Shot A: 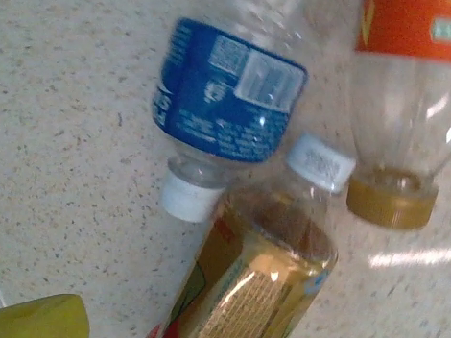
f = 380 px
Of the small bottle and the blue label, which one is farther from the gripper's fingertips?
the blue label

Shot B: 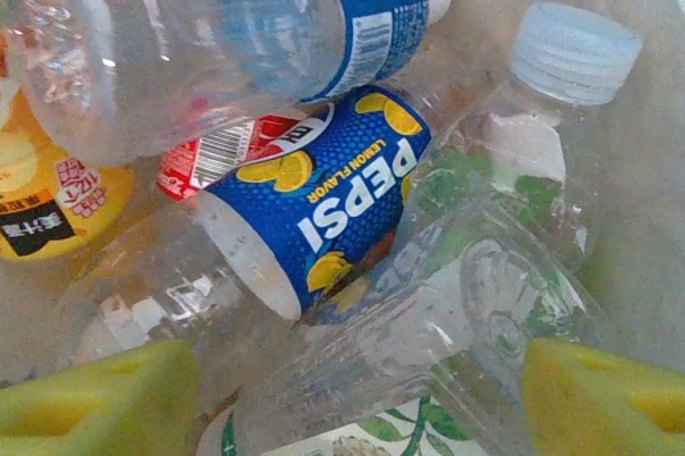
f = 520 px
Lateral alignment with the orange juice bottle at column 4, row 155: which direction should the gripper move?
left

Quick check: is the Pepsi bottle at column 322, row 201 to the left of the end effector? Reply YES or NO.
YES

